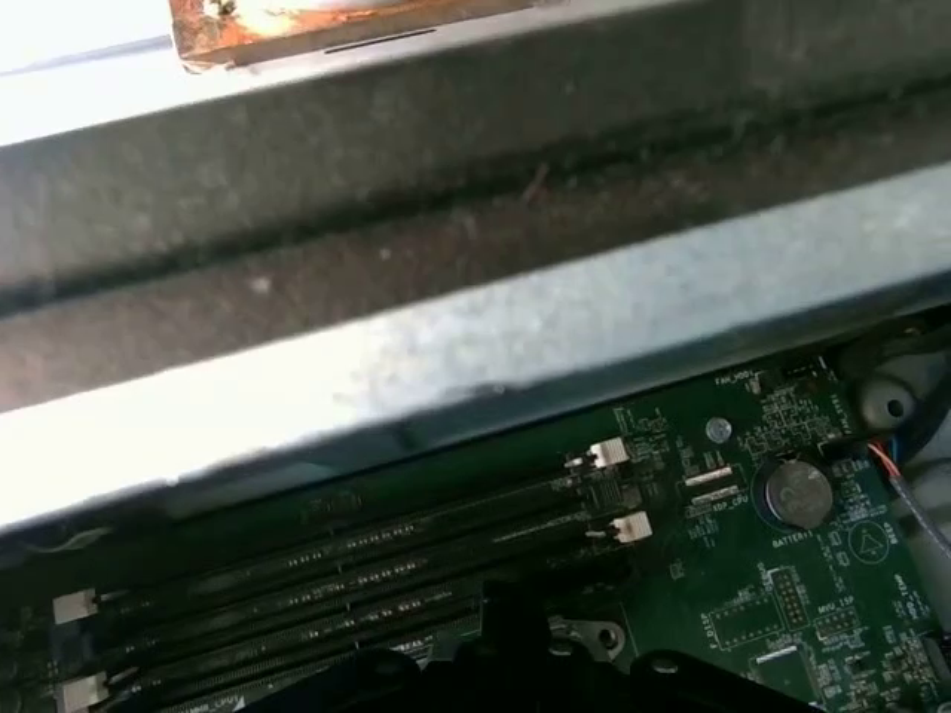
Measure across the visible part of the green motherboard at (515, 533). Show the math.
Actual size ≈ 22.3 cm
Edge pixels: (141, 534), (899, 533)
Size in the image = sqrt((899 - 141)^2 + (534 - 533)^2) = 758 px
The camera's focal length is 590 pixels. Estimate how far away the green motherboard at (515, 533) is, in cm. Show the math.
Depth = focal length * actual size / size in the image = 590 * 22.3 / 758 = 17.4 cm
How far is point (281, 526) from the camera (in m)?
0.168
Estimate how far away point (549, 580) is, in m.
0.166
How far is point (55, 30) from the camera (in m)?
0.227
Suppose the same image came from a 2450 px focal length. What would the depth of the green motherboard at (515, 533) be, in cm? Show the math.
Depth = focal length * actual size / size in the image = 2450 * 22.3 / 758 = 72.1 cm
